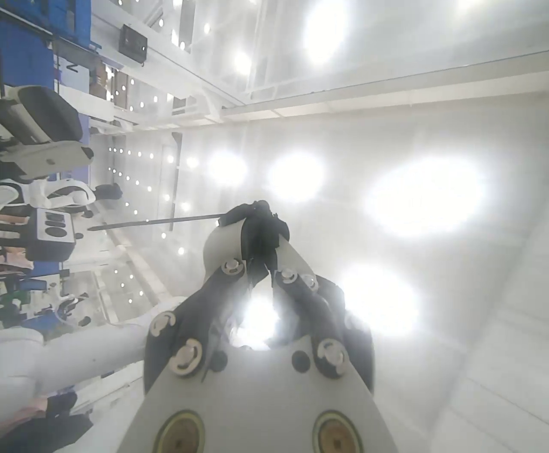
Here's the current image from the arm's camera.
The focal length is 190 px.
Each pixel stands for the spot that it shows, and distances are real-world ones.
What distance separates pixel column 167, row 148 from pixel column 384, row 237? No need to be exact. Answer: 22 feet
How far is pixel column 408, row 293 from pixel column 489, row 364? No need to be exact. Answer: 4 feet
Checking: how far is pixel column 167, row 148 from my camera right now? No need to be exact. Answer: 21 feet
depth check: pixel column 329, row 73 beyond pixel column 408, row 293? Answer: Yes
